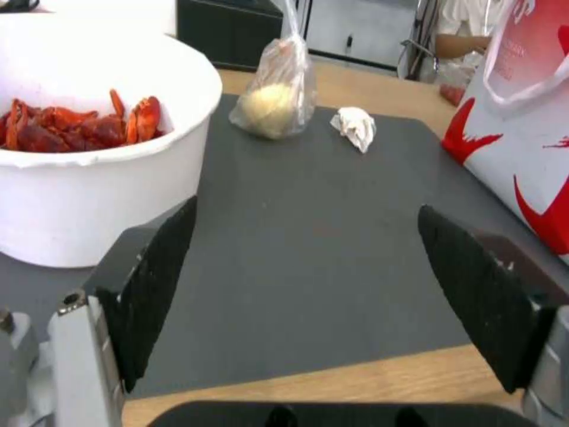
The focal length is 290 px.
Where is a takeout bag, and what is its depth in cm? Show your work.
Location: (275, 107)
Endpoints: (260, 61), (315, 87)
Span in pixels = sqrt((315 - 260)^2 + (87 - 61)^2) = 61 px
Actual span: about 8.1 cm
Distance from the camera = focal length * actual span / span in pixels = 290 * 8.1 / 61 = 38.5 cm
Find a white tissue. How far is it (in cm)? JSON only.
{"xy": [354, 123], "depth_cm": 44.0}
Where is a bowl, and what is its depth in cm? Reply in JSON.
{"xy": [68, 203], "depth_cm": 17.7}
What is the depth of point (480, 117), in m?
0.46
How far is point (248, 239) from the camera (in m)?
0.29
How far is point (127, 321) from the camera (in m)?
0.08
